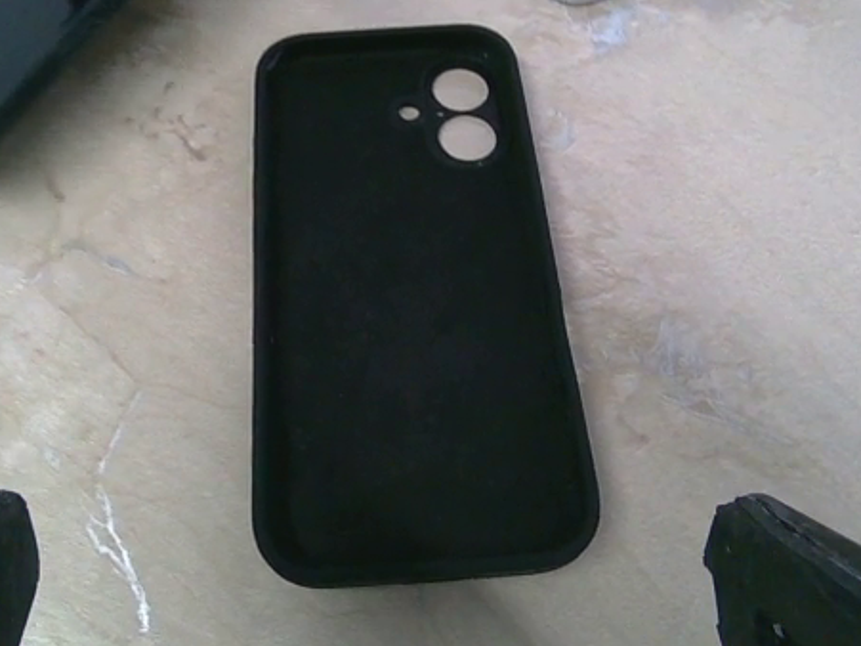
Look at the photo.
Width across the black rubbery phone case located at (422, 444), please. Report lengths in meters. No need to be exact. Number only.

0.08

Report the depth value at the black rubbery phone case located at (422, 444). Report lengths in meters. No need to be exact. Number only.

0.18

